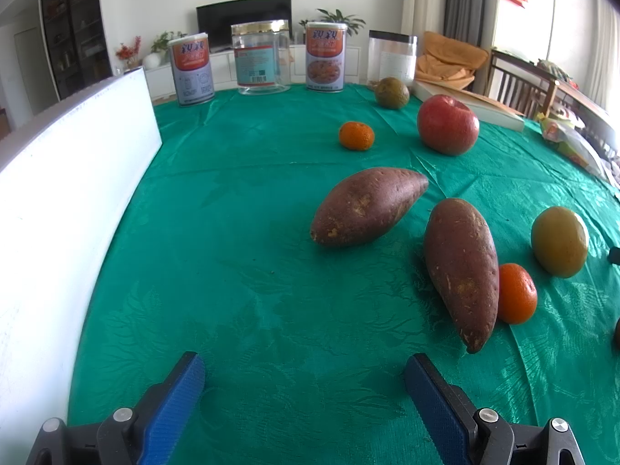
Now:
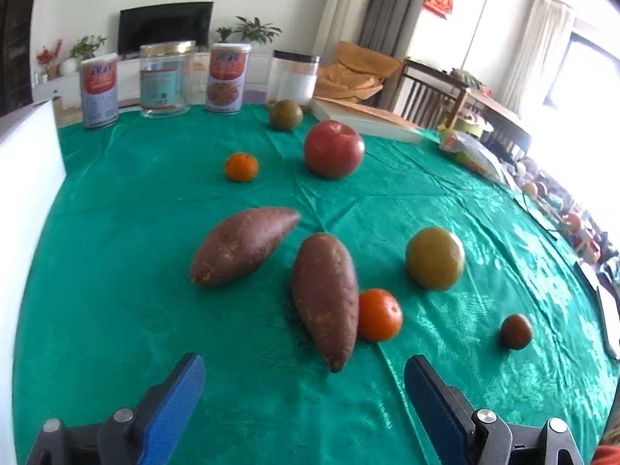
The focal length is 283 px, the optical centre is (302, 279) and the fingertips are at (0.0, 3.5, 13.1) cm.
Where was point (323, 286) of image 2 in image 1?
[465, 251]
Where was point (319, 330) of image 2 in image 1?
[460, 301]
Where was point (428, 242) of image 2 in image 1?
[555, 221]
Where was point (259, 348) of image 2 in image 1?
[386, 319]
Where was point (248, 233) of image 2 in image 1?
[379, 189]
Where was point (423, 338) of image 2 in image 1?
[550, 326]
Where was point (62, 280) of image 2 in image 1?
[154, 237]
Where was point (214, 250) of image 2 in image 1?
[341, 204]
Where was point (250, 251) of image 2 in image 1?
[381, 210]
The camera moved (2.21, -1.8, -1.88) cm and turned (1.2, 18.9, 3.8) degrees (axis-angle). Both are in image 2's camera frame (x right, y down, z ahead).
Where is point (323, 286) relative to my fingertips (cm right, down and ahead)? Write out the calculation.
In image 1: (465, 251)
Lens distortion: too large to triangulate
Depth ≈ 14.8 cm
Right of the camera = (x - centre x) * depth / focal length = (323 - 302) * 14.8 / 283 = 1.1 cm
Down from the camera = (y - centre y) * depth / focal length = (286 - 279) * 14.8 / 283 = 0.4 cm
Offset = (right, down, depth) - fingertips = (1.1, 0.4, 14.8) - (0.0, 3.5, 13.1) = (1.1, -3.1, 1.7) cm
If I closed now, would that point be between the fingertips? no
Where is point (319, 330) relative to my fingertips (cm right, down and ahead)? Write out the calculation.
In image 1: (460, 301)
Lens distortion: too large to triangulate
Depth ≈ 14.3 cm
Right of the camera = (x - centre x) * depth / focal length = (319 - 302) * 14.3 / 283 = 0.9 cm
Down from the camera = (y - centre y) * depth / focal length = (330 - 279) * 14.3 / 283 = 2.6 cm
Offset = (right, down, depth) - fingertips = (0.9, 2.6, 14.3) - (0.0, 3.5, 13.1) = (0.9, -0.9, 1.2) cm
If I closed now, would that point be between the fingertips? maybe
